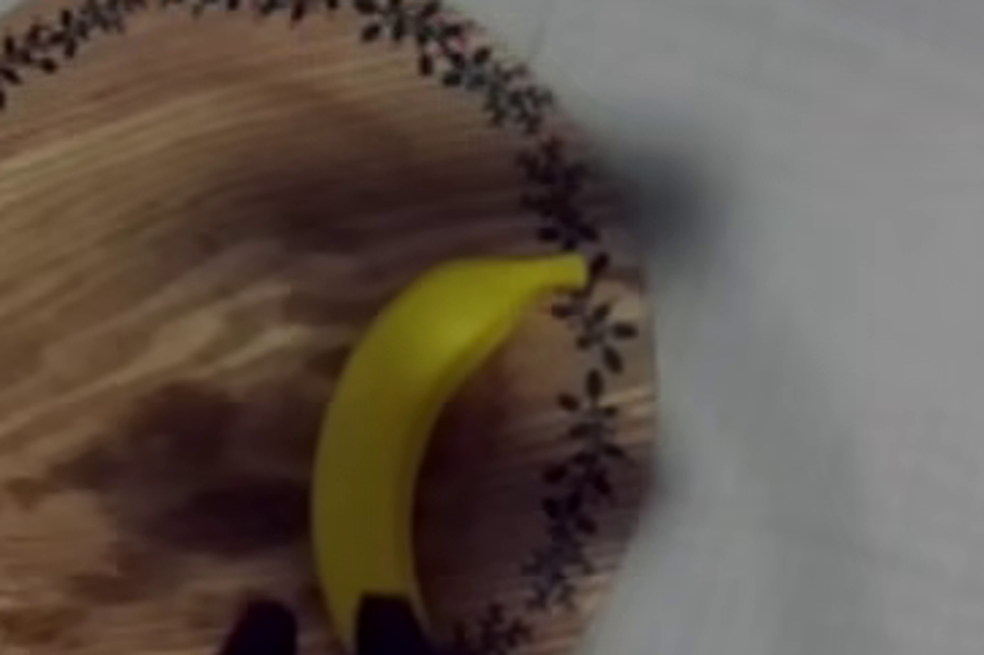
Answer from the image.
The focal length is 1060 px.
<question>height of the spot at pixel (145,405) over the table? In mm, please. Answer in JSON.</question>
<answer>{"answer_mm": 0}</answer>
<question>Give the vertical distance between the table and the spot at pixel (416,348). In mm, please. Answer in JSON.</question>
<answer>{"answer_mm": 34}</answer>
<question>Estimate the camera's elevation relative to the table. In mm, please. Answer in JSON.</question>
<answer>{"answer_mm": 341}</answer>
